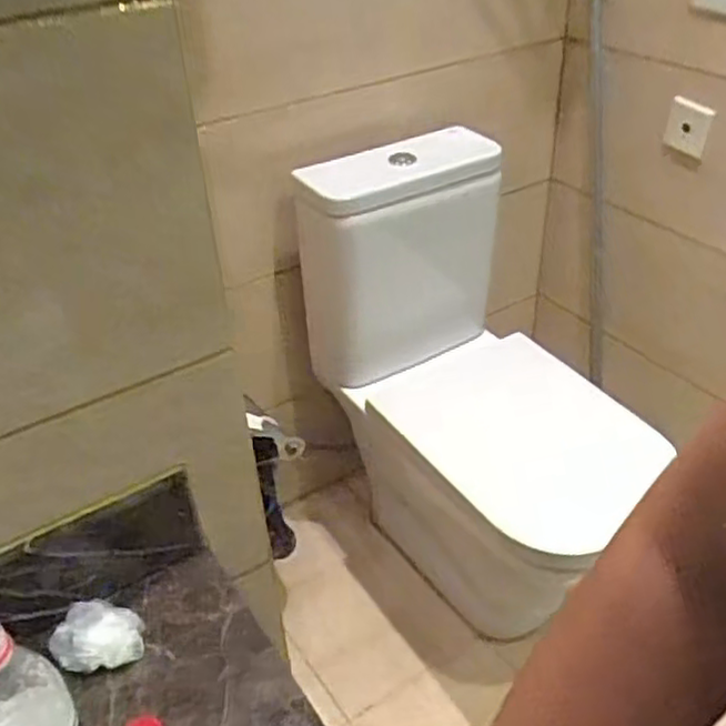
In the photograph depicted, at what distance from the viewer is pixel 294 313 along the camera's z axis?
5.027ft

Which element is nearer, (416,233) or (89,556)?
(89,556)

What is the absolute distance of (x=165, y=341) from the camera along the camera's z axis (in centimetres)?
66.1

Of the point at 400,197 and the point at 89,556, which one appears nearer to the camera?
the point at 89,556

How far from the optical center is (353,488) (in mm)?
1697

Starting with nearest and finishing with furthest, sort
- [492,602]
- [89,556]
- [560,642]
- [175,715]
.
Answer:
[560,642]
[175,715]
[89,556]
[492,602]

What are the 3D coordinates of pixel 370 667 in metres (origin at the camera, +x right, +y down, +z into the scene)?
(0.013, 0.547, 1.388)

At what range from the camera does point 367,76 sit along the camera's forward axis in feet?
3.979

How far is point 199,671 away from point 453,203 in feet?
2.821

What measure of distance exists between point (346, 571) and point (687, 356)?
82.0cm

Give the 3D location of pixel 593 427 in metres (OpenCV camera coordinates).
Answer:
(0.398, 0.112, 1.335)

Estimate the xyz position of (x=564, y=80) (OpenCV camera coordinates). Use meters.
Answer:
(0.398, -0.557, 1.526)

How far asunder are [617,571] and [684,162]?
1244 mm

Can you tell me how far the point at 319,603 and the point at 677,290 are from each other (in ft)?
3.024

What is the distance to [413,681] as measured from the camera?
1368 millimetres

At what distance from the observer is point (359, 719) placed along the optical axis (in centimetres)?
131.4

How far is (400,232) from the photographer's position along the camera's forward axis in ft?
4.220

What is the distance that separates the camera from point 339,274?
1.375 m

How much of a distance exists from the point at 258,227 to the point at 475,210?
1.283 ft

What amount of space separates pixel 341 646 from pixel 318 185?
82.4 centimetres

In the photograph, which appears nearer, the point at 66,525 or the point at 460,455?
the point at 66,525

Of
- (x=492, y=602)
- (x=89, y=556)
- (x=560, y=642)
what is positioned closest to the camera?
(x=560, y=642)

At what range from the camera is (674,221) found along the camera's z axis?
5.073ft
